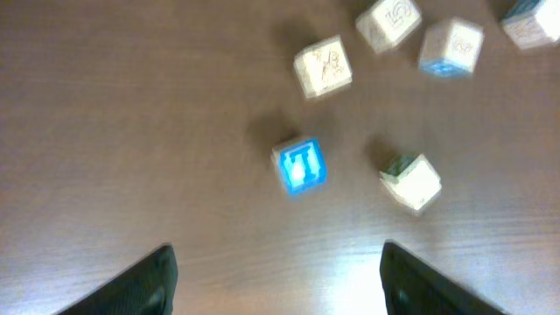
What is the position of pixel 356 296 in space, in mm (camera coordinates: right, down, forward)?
(71, 130, 266)

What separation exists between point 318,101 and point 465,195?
175 millimetres

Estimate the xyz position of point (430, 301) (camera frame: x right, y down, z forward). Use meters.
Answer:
(0.035, 0.033, 0.066)

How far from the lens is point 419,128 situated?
0.256m

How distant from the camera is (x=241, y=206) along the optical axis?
23.5cm

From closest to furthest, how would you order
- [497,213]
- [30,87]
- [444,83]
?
[30,87]
[444,83]
[497,213]

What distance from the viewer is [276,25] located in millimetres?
222

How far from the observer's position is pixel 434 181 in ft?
0.754

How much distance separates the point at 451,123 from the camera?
0.262 metres

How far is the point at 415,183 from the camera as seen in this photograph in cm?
22.7

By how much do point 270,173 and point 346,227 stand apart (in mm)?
86

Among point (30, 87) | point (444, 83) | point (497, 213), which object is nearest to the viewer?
point (30, 87)

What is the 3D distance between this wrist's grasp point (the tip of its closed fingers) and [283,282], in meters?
0.173

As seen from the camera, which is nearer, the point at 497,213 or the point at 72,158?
the point at 72,158

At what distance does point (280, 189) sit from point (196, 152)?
2.93 inches

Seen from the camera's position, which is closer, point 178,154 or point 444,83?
point 178,154

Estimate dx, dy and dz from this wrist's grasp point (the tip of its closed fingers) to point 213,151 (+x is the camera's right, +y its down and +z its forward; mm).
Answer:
(-53, -39, 130)

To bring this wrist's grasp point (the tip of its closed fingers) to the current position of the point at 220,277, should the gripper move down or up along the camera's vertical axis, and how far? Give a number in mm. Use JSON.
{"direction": "down", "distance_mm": 67}

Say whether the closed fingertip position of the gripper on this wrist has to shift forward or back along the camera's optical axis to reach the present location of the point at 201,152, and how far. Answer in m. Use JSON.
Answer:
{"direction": "forward", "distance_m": 0.129}

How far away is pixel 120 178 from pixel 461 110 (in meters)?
0.300

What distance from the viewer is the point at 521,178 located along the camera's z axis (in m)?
0.284

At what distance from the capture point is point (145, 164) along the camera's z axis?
0.217 meters

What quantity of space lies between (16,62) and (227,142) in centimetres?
15.3

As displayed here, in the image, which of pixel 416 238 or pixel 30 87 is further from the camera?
pixel 416 238

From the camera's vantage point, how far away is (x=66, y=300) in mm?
219

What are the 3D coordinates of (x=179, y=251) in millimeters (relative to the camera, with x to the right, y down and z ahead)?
(-83, 76, 231)

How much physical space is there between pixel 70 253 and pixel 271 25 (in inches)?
9.23
